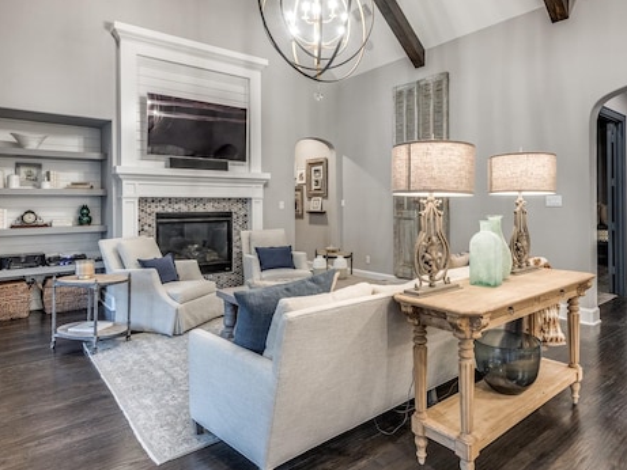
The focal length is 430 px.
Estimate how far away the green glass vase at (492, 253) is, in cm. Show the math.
Opposite edges: (490, 219), (490, 287)
Physical size ≈ 38.7 cm
Size in the image = 287 − 219 = 68 px
Depth = focal length × physical size / size in the image = 430 × 38.7 / 68 = 244.7 cm
